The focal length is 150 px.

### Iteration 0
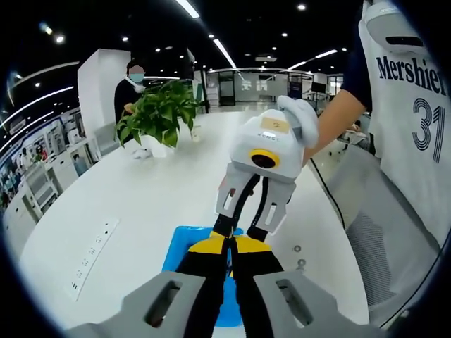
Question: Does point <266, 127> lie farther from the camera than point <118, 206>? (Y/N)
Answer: N


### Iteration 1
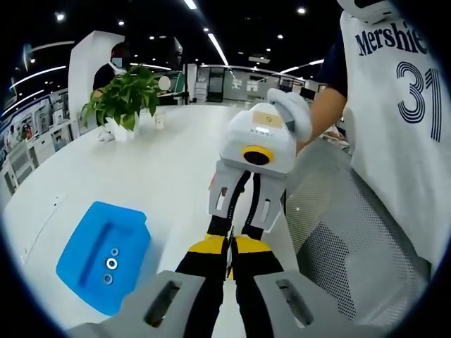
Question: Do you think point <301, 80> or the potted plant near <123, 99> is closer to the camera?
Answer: potted plant near <123, 99>

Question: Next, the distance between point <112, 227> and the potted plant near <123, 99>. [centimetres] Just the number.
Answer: 43.1

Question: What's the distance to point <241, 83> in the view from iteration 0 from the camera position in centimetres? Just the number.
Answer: 547.3

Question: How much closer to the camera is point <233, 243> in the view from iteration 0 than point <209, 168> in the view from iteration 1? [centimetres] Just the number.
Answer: 30.5

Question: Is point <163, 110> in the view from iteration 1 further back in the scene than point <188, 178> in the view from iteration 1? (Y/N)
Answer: Y

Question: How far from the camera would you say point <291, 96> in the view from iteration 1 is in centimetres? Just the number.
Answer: 11.8

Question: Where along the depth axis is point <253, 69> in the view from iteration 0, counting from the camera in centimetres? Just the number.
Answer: 513.7

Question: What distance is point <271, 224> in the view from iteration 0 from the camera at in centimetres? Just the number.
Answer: 15.0

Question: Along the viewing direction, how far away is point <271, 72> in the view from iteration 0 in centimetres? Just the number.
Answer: 507.5

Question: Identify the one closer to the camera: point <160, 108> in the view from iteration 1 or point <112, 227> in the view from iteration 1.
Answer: point <112, 227> in the view from iteration 1

